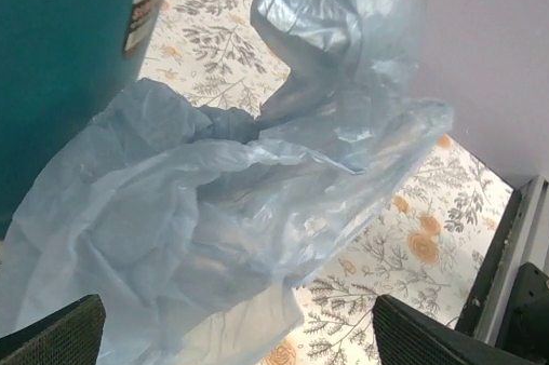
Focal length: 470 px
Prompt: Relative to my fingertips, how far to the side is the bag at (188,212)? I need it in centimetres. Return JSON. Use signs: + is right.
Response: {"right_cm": -1.9}

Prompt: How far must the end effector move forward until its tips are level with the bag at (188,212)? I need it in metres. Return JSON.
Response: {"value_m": 0.037}

